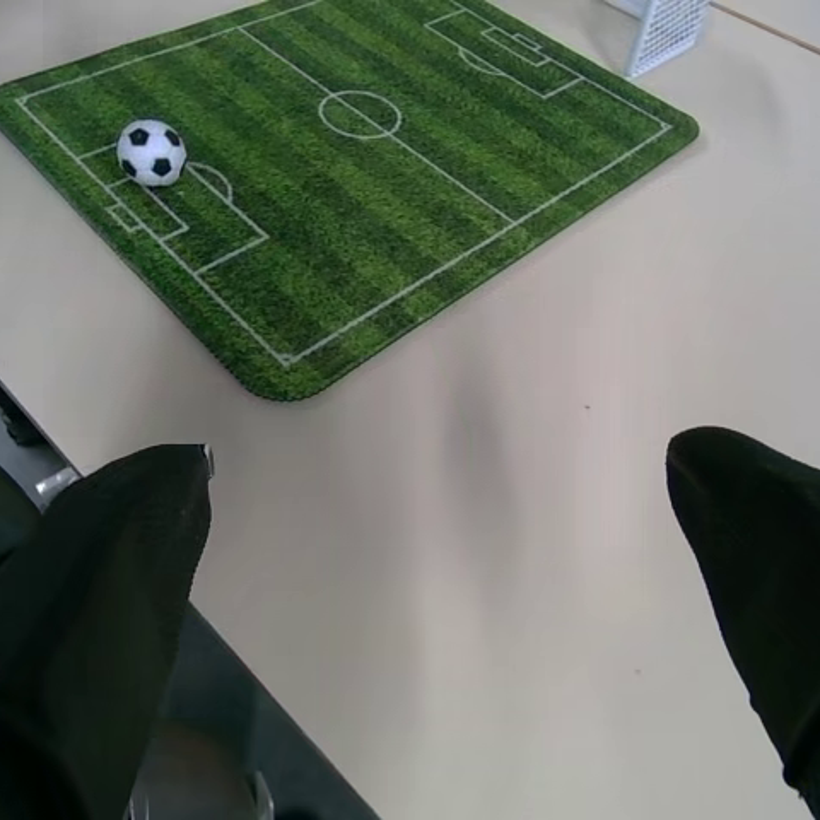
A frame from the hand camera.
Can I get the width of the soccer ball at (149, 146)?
25 mm

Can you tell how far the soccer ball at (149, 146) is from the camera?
250 mm

